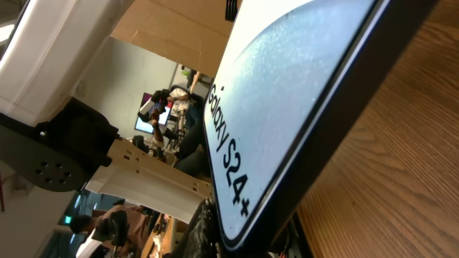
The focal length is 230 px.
The separation between the fingertips and the phone measures 0.074 metres.
